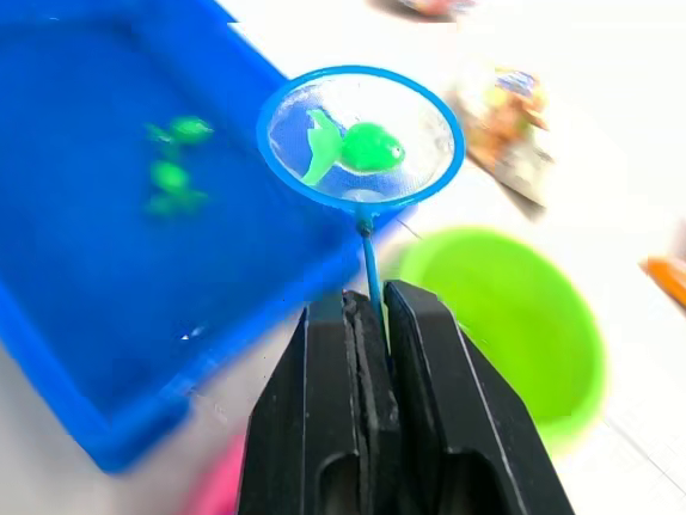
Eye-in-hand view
Does the camera see point 251,434 from a shorter distance than point 585,233? Answer: Yes
What's the camera depth reading for point 418,133 in inches? Answer: 7 inches
Depth order question: does point 473,188 come after point 635,458 going away from the camera? Answer: Yes
